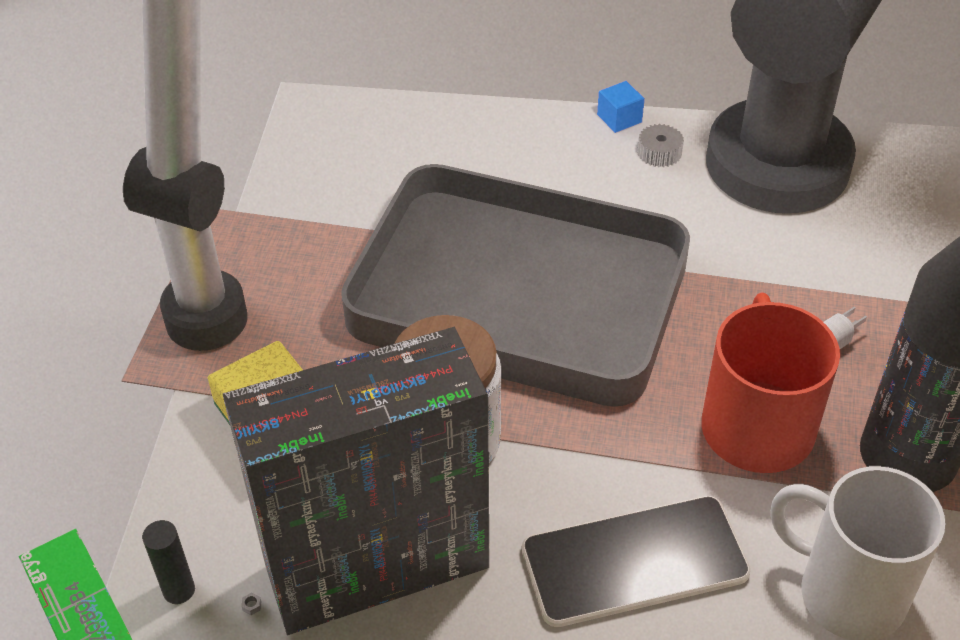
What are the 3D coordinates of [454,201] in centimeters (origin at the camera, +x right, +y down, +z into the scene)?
(-2.4, -11.0, 122.3)

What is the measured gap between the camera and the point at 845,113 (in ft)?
8.25

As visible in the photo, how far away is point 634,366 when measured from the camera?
1088mm

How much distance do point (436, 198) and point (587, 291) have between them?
0.18m

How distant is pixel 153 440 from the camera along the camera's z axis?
6.609 feet

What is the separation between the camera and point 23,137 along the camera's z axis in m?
2.49

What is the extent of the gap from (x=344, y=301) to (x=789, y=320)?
0.36 metres

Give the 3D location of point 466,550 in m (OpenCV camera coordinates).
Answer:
(-0.010, 0.164, 0.938)

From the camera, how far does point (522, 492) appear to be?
101.2 centimetres

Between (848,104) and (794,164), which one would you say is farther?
(848,104)

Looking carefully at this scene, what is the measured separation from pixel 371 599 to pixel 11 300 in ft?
4.84

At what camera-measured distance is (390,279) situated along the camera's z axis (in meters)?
1.16

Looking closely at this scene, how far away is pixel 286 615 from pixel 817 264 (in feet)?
1.86

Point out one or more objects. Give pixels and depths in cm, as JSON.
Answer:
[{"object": "box", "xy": [367, 476], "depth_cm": 83.0}, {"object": "tray", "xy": [524, 278], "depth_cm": 115.6}]

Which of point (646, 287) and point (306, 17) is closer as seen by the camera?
point (646, 287)

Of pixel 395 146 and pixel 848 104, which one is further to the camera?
pixel 848 104

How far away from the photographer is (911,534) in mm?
919

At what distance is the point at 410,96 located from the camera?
4.374 ft
